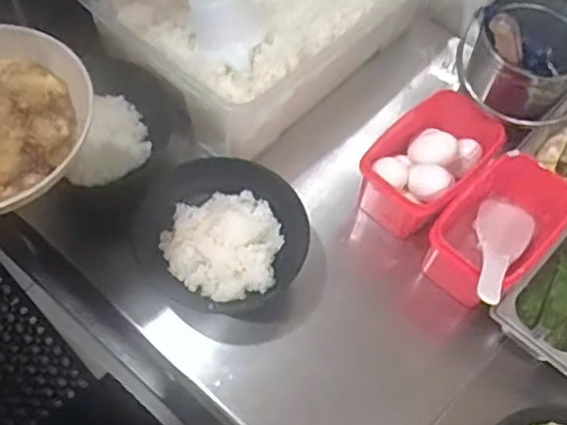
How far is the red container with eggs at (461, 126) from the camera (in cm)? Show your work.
Endpoints: (368, 215), (477, 106)
True span ≈ 17.9 cm
Apparent span = sqrt((477 - 368)^2 + (215 - 106)^2) = 154 px
Focal length ≈ 660 px
Depth = focal length * true span / apparent span = 660 * 17.9 / 154 = 76.7 cm
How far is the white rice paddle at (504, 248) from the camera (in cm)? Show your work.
Endpoints: (524, 210), (480, 300)
True span ≈ 10.8 cm
Apparent span = sqrt((524 - 480)^2 + (300 - 210)^2) = 100 px
Depth = focal length * true span / apparent span = 660 * 10.8 / 100 = 71.3 cm
